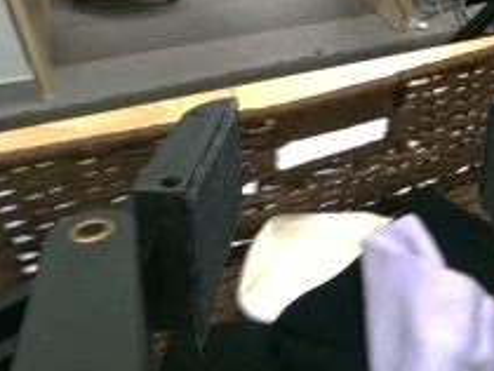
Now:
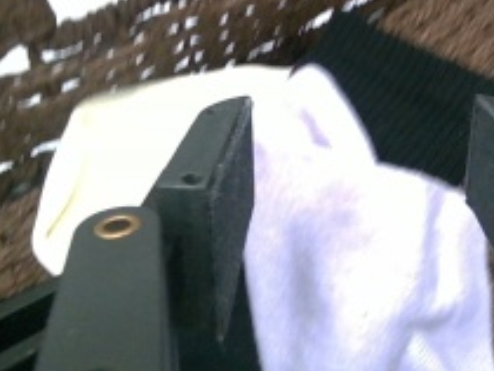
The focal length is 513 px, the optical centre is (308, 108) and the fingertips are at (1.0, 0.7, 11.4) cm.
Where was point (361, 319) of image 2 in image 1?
[438, 350]
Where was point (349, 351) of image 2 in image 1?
[430, 367]
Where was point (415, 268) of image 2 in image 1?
[467, 330]
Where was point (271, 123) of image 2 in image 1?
[388, 241]
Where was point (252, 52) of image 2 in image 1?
[361, 205]
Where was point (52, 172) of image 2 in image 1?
[251, 256]
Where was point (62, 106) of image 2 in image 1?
[262, 218]
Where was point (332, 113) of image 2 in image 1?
[423, 239]
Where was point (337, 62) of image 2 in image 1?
[421, 215]
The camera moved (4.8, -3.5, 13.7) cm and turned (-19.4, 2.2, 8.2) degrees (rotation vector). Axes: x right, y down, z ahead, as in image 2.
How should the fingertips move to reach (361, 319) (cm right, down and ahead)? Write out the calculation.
Same point in image 1: (438, 350)
Lens distortion: small
With the camera's turn undone = (438, 350) rotated by (19.4, -2.2, -8.2) degrees = (425, 143)
Parallax in y = 143 - 319 = -176 px
Pixels from centre = 143 - 108 = 35 px
Depth = (focal length × move down - pixels from centre × move ahead) / parallax = (513 × (-3.5) - 35 × 13.7) / (-176) = (-1795.5 - 479.5) / (-176) = -2275 / (-176) = 12.9 cm
Right of the camera = (x - centre x) × depth / focal length = (361 - 308) × 12.9 / 513 = 1.3 cm
Down from the camera = (y - centre y) × depth / focal length = (319 - 108) × 12.9 / 513 = 5.3 cm
Offset = (right, down, depth) - fingertips = (1.3, 5.3, 12.9) - (1.0, 0.7, 11.4) = (0.3, 4.6, 1.5) cm
Between the fingers? no
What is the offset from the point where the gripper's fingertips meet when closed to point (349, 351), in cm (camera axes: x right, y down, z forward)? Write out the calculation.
Same point in image 1: (430, 367)
Lens distortion: small
With the camera's turn undone = (430, 367) rotated by (19.4, -2.2, -8.2) degrees = (419, 158)
Parallax in y = 158 - 351 = -193 px
Pixels from centre = 158 - 108 = 50 px
Depth = (focal length × move down - pixels from centre × move ahead) / parallax = (513 × (-3.5) - 50 × 13.7) / (-193) = (-1795.5 - 685) / (-193) = -2480.5 / (-193) = 12.9 cm
Right of the camera = (x - centre x) × depth / focal length = (349 - 308) × 12.9 / 513 = 1.0 cm
Down from the camera = (y - centre y) × depth / focal length = (351 - 108) × 12.9 / 513 = 6.1 cm
Offset = (right, down, depth) - fingertips = (1.0, 6.1, 12.9) - (1.0, 0.7, 11.4) = (0.0, 5.4, 1.5) cm
Between the fingers? no
